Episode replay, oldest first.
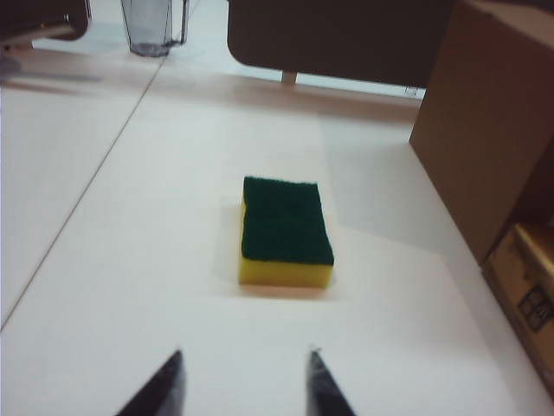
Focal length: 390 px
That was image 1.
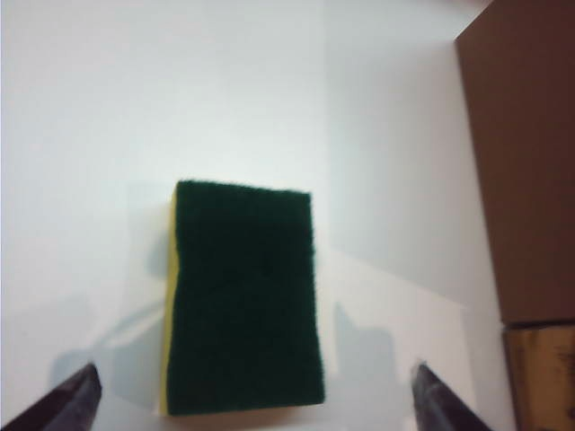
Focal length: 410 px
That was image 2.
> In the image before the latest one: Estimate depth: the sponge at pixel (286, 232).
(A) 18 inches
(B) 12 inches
(B) 12 inches
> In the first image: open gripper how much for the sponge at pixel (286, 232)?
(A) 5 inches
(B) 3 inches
(B) 3 inches
